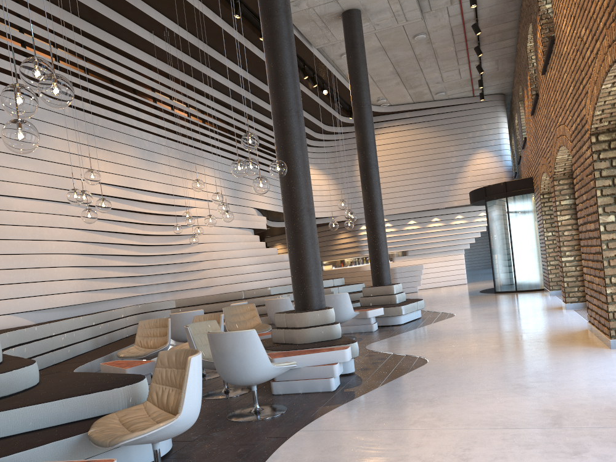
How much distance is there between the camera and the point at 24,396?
3.58m

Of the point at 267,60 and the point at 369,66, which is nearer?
the point at 267,60

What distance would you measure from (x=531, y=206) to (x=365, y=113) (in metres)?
5.39

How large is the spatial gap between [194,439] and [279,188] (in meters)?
11.8

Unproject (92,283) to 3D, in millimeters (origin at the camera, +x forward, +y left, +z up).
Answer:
(8145, 3269, -792)

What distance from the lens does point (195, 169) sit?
11179mm

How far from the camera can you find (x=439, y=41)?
1334cm

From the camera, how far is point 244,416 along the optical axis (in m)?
4.47

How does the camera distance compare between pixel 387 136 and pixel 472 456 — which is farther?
pixel 387 136

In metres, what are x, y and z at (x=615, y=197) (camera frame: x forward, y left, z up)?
(5.63, -3.11, 0.34)

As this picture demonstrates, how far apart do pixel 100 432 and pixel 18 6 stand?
21.9ft

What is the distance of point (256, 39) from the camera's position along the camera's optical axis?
11.5m

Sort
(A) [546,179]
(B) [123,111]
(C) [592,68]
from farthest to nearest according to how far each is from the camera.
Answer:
1. (A) [546,179]
2. (B) [123,111]
3. (C) [592,68]

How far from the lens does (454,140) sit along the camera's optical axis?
1839 centimetres

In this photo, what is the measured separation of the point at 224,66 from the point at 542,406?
9.76 metres

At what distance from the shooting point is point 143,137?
9.65m

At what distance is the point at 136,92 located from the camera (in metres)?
9.96

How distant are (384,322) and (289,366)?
5.47 m

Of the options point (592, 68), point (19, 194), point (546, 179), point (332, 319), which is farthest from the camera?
point (546, 179)

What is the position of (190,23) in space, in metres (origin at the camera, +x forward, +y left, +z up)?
(10.04, 2.09, 3.66)

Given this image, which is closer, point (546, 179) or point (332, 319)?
point (332, 319)

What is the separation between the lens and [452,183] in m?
18.3

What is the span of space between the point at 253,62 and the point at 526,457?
10731 millimetres
